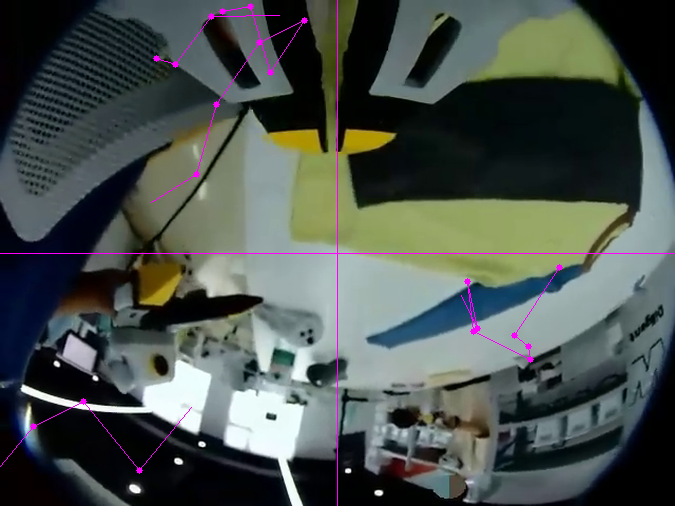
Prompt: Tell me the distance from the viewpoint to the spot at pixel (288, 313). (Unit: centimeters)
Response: 39.0 cm

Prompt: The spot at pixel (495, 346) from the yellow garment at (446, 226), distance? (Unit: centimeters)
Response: 53.5 cm

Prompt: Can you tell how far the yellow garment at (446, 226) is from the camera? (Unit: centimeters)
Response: 18.5 cm

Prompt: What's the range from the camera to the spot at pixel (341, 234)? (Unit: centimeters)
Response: 21.4 cm

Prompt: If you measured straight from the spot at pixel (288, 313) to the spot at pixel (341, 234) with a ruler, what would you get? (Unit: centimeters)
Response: 23.4 cm

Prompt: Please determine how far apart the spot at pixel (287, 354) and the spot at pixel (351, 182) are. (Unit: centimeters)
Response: 46.7 cm

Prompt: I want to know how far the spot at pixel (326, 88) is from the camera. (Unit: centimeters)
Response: 11.3 cm

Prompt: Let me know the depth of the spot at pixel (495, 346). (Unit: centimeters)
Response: 46.7 cm

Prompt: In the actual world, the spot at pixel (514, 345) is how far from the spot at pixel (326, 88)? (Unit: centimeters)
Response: 75.6 cm

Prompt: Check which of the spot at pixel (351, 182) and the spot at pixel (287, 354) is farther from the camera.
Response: the spot at pixel (287, 354)

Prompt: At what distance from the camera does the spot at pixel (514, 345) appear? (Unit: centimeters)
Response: 46.6 cm

